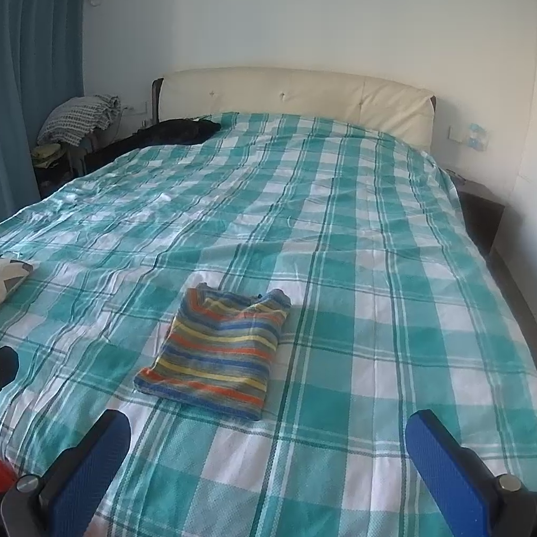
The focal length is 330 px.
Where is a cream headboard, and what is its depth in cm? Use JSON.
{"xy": [401, 110], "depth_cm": 133.2}
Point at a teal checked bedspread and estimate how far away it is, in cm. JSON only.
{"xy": [298, 519], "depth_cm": 31.2}
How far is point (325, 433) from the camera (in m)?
0.40
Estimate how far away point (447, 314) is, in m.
0.57
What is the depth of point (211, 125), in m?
1.47
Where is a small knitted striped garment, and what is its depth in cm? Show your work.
Location: (221, 342)
Opposite edges: (170, 330), (272, 357)
Span in pixels = √((272 − 170)² + (357 − 330)²) = 106 px
Actual span ≈ 16.5 cm
Distance from the camera = focal length × actual span ÷ span in pixels = 330 × 16.5 ÷ 106 = 51.4 cm
